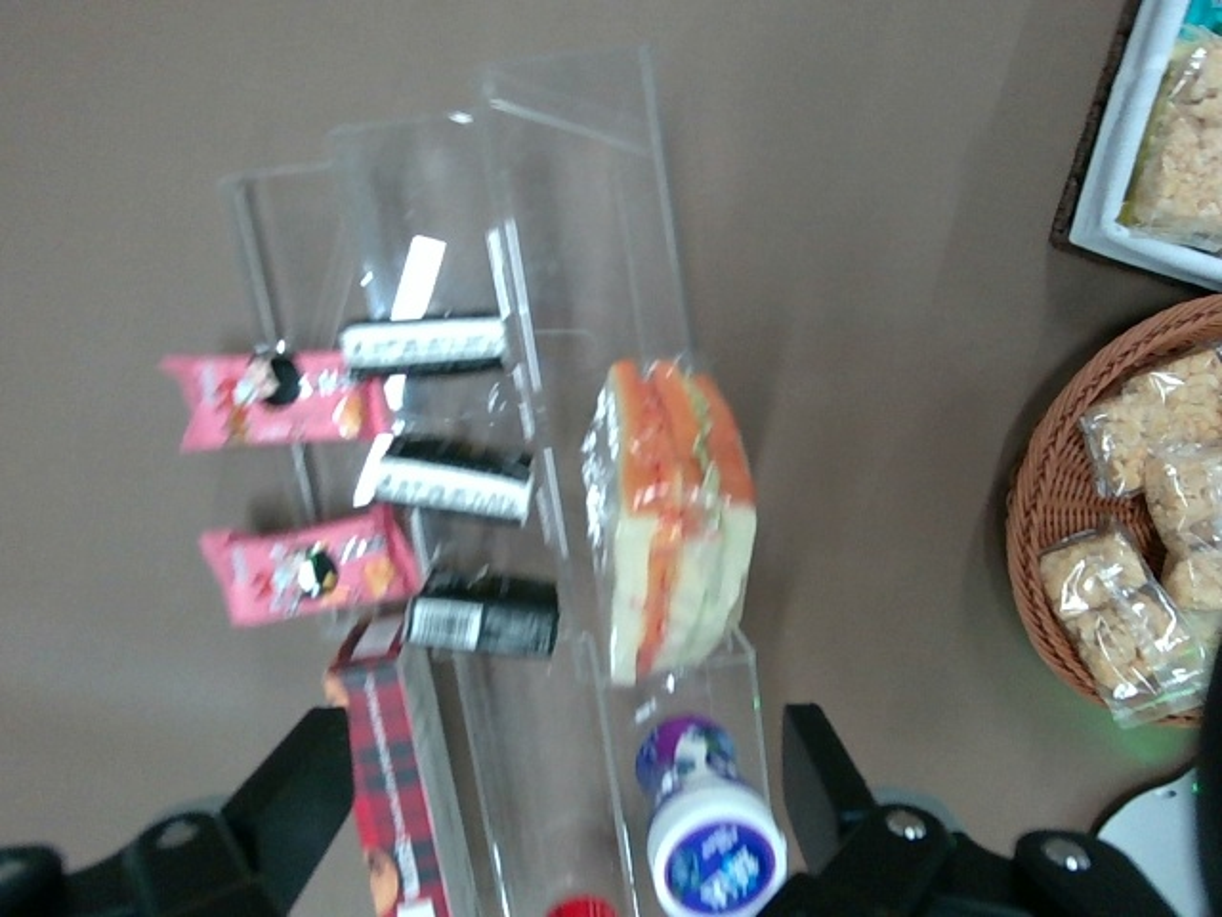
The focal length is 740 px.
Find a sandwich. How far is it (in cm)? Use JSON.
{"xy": [676, 512], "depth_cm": 25.1}
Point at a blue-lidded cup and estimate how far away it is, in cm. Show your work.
Pixel: (713, 849)
Edge pixels: (650, 823), (767, 808)
Size in the image = sqrt((767 - 650)^2 + (823 - 808)^2) = 118 px
Actual size ≈ 4.8 cm
Distance from the camera = focal length * actual size / size in the image = 740 * 4.8 / 118 = 30.1 cm
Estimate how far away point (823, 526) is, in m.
0.52
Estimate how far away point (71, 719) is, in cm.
49.6
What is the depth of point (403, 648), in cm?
41.3
